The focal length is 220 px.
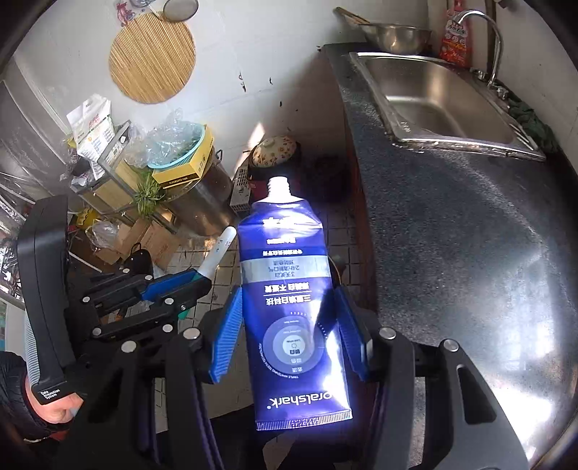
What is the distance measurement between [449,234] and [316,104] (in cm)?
91.5

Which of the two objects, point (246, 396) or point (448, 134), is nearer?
point (448, 134)

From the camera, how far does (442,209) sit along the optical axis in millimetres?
224

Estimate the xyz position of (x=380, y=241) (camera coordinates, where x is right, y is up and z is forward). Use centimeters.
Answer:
(9.8, -0.5, 22.7)

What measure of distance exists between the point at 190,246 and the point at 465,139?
1386mm

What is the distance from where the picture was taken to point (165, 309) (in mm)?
133

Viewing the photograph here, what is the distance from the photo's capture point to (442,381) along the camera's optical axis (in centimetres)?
5.0

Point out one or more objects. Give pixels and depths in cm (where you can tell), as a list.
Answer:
- steel bowl (397, 34)
- blue toothpaste tube (289, 289): 11.3 cm
- steel sink (444, 101): 49.2 cm
- tap (497, 50)

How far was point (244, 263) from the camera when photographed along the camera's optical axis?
12.2 cm

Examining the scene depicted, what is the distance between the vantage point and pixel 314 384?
93 mm

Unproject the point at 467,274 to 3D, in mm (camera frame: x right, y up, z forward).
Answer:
(193, -41, 183)

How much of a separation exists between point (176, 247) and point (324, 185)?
0.98 meters

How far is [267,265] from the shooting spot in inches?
4.67

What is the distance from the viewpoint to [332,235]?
3.598ft

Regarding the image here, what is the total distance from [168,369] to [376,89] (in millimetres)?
508

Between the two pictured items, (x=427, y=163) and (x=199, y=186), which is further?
(x=199, y=186)

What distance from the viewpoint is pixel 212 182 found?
1040mm

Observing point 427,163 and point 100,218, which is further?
point 100,218
